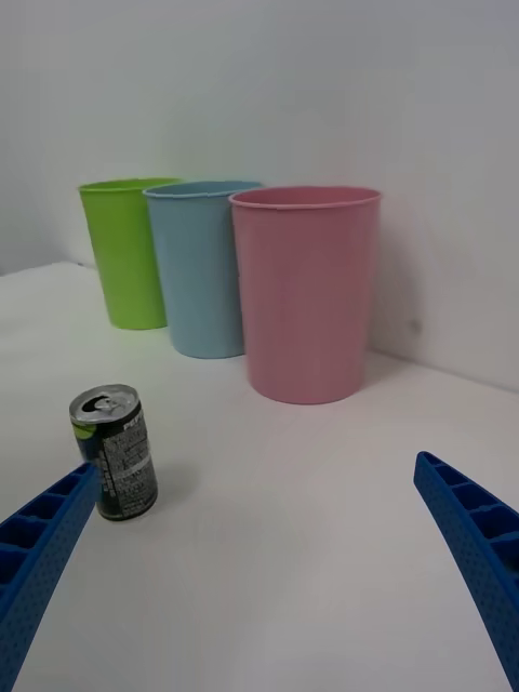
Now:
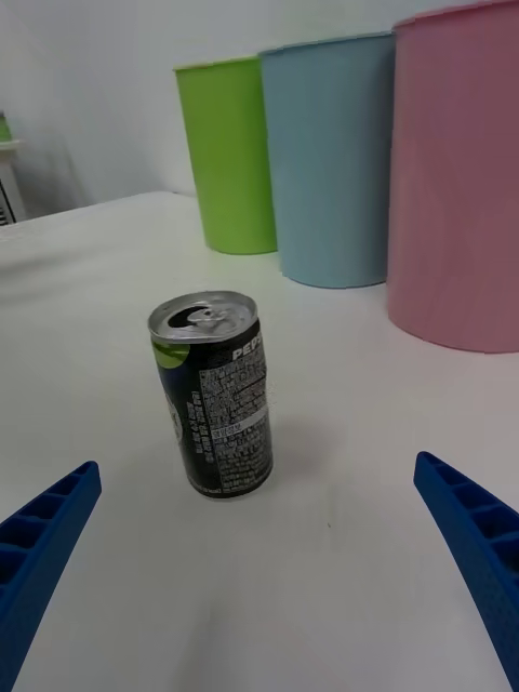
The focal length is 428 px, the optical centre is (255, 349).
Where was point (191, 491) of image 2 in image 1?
[101, 518]
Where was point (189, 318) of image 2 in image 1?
[95, 405]
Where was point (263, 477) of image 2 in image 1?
[150, 503]
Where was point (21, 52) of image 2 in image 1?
out of view
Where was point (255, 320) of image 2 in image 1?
[137, 403]
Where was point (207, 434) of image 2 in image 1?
[109, 477]
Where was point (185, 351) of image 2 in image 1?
[93, 428]
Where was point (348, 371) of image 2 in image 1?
[214, 425]
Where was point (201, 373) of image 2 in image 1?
[104, 440]
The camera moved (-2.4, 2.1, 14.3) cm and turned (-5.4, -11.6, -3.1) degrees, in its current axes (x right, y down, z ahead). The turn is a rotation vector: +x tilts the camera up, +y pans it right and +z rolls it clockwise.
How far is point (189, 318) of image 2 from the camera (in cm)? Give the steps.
In image 1: (95, 405)
Lens distortion: small
With the camera's turn undone = (95, 405) rotated by (5.4, 11.6, 3.1) degrees = (187, 356)
Shift in y = 356 - 318 = 38 px
Pixels from centre = 356 - 349 = 7 px
Depth = (focal length * move down - pixels from centre * move ahead) / shift = (428 * 2.1 - 7 * 14.3) / 38 = (898.8 - 100.1) / 38 = 798.7 / 38 = 21.0 cm
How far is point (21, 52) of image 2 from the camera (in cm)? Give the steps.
In image 1: out of view, so can't triangulate
Estimated depth ~ 146.4 cm
